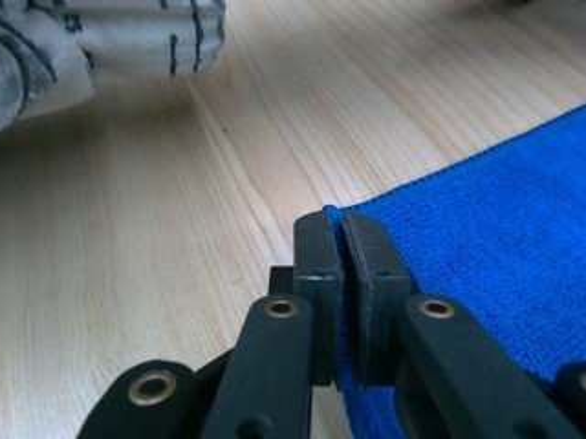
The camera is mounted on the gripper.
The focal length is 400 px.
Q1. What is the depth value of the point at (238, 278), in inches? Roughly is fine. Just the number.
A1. 5

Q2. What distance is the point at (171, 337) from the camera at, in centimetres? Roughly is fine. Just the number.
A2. 12

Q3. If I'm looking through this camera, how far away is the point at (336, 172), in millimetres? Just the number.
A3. 146

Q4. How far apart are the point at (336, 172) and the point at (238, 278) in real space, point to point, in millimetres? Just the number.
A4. 52

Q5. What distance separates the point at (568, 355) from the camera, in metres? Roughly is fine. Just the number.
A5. 0.09

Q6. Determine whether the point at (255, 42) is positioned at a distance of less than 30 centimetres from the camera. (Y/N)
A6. Y

